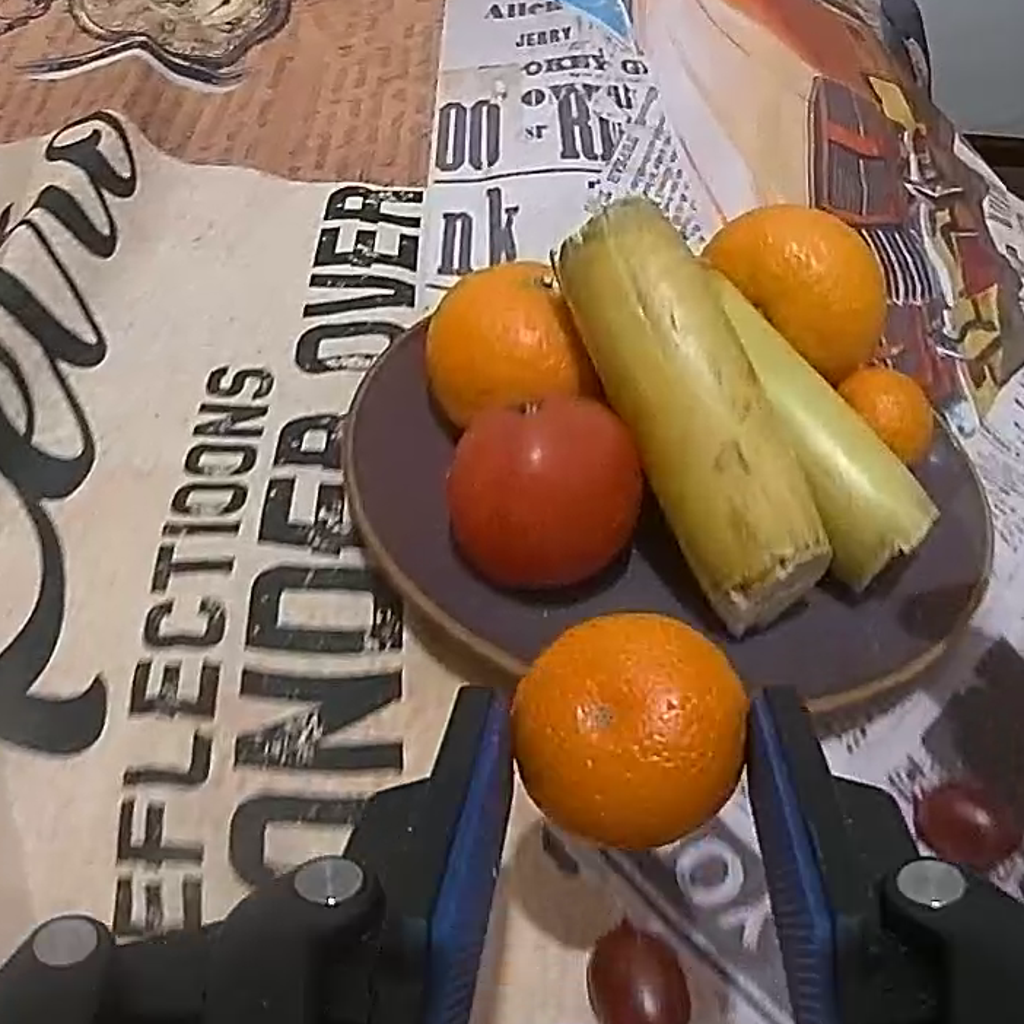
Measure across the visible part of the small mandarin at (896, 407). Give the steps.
Actual size ≈ 3.3 cm
Edges: (859, 369), (932, 445)
Apparent size = √((932 − 859)² + (445 − 369)²) = 105 px
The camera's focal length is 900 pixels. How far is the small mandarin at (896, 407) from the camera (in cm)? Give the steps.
Depth = focal length × actual size ÷ apparent size = 900 × 3.3 ÷ 105 = 28.3 cm
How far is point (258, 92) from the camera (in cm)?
37.8
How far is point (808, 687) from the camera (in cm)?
21.0
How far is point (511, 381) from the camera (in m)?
0.247
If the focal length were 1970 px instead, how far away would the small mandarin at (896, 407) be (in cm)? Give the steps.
Depth = focal length × actual size ÷ apparent size = 1970 × 3.3 ÷ 105 = 61.9 cm
